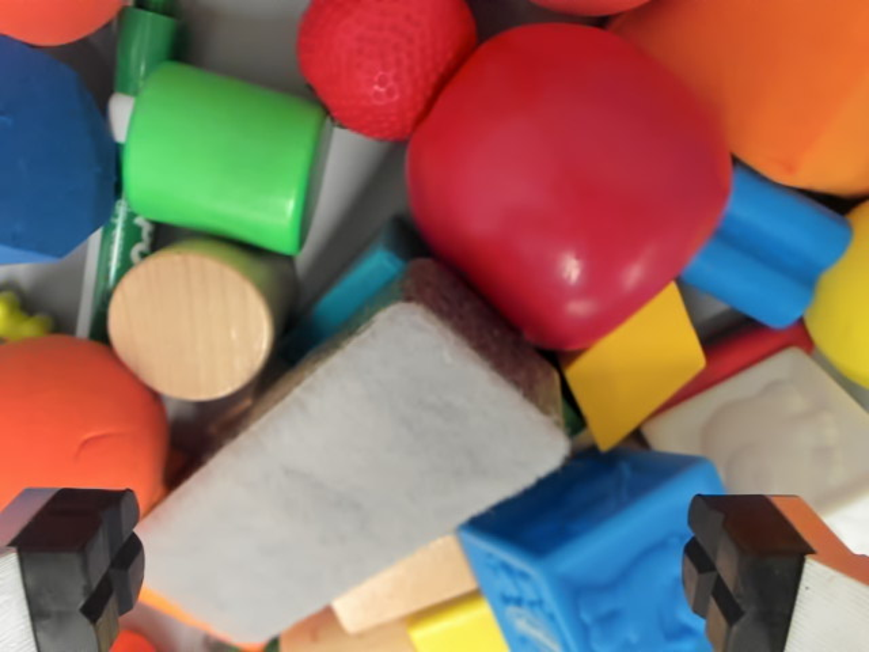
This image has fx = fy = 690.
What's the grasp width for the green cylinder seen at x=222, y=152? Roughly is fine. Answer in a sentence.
In reality, the green cylinder seen at x=222, y=152 is 5cm wide.
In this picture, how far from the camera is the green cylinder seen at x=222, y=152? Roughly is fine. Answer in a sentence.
From where the picture was taken, the green cylinder seen at x=222, y=152 is about 18cm away.
